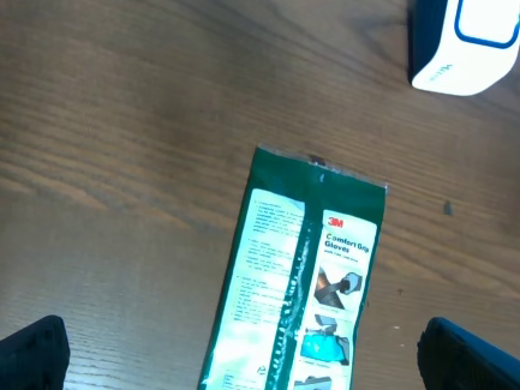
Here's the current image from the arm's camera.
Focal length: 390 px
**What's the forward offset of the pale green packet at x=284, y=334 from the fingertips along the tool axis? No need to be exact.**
0.19 m.

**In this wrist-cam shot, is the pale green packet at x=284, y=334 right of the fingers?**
Yes.

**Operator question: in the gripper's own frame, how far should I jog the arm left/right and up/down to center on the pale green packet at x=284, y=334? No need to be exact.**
0.04 m to the right, then 0.19 m down.

